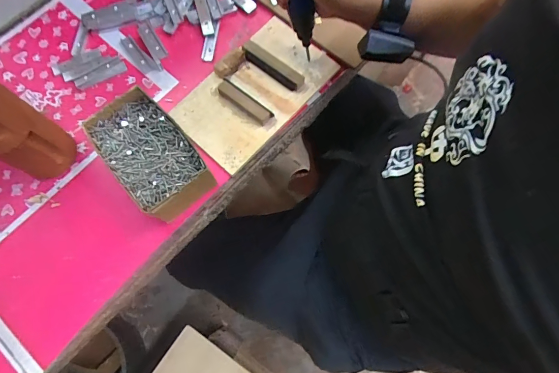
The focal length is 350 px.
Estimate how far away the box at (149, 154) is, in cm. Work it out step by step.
Edges: (109, 103), (188, 207)
Actual size ≈ 18.6 cm
Apparent size = √((188 - 109)² + (207 - 103)²) = 131 px
Distance from the camera = focal length · actual size / apparent size = 350 · 18.6 / 131 = 49.7 cm
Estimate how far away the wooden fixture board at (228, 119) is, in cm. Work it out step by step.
Edges: (205, 152), (318, 48)
Actual size ≈ 24.1 cm
Apparent size = √((318 - 205)² + (152 - 48)²) = 154 px
Distance from the camera = focal length · actual size / apparent size = 350 · 24.1 / 154 = 54.8 cm
